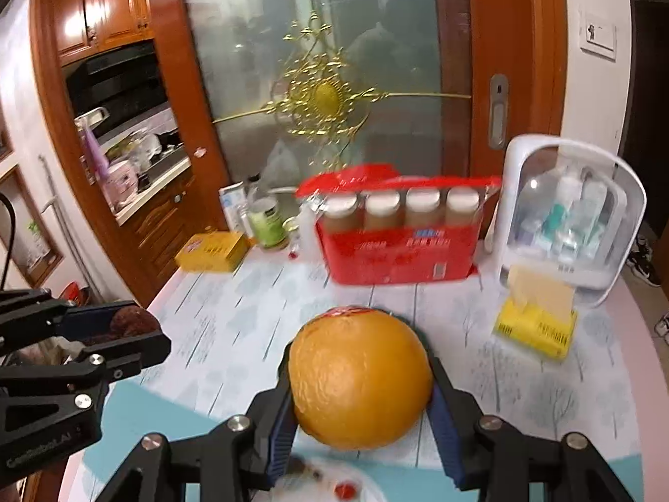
I'm about to grab the larger yellow-orange fruit. How wide is it, in cm? Roughly is fine. Format: JSON
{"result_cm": 5}
Depth-wise, which is further back, the white appliance seen at (570, 211) or the larger yellow-orange fruit? Format: JSON
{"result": "white appliance"}
How far is it from the larger yellow-orange fruit seen at (358, 365) over to the white appliance seen at (570, 211), in cm? Roughly is fine. Format: JSON
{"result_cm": 55}
